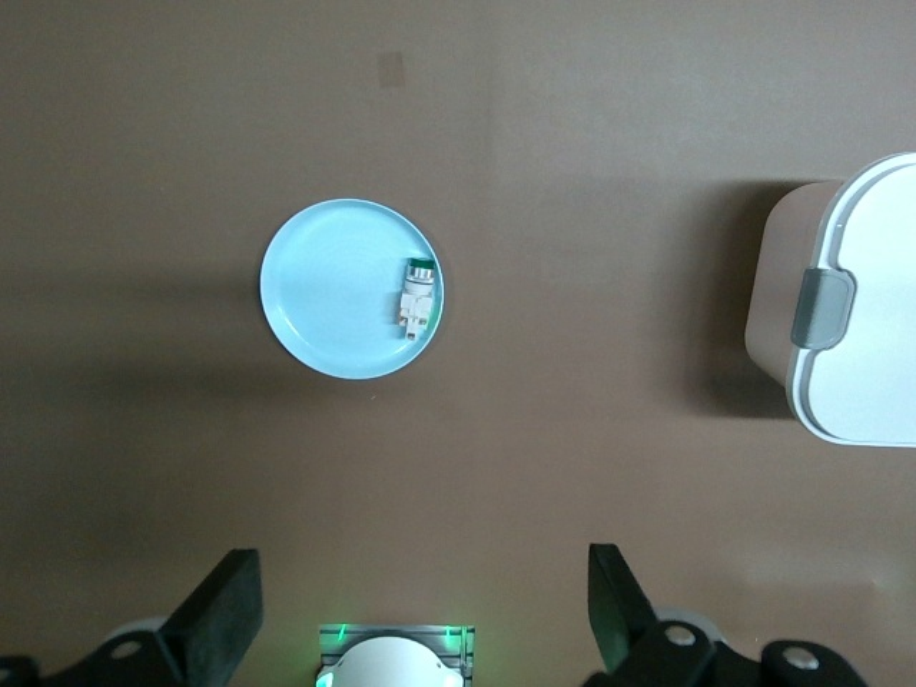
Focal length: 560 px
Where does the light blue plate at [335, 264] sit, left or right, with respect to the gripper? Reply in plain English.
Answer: Left.
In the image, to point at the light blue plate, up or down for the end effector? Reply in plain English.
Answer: Up, in the image.
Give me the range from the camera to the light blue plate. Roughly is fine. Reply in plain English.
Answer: About 57 cm from the camera.
